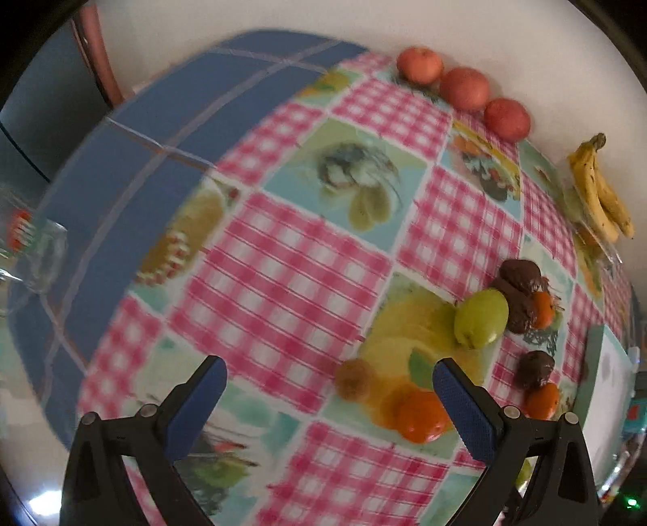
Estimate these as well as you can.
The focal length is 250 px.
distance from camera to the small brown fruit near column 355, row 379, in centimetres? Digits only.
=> 13.6
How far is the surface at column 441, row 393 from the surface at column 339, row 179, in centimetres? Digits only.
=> 17.3
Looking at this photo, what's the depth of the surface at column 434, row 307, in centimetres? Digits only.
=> 17.5
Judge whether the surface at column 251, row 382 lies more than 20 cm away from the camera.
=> no
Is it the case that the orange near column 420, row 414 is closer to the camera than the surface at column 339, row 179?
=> yes
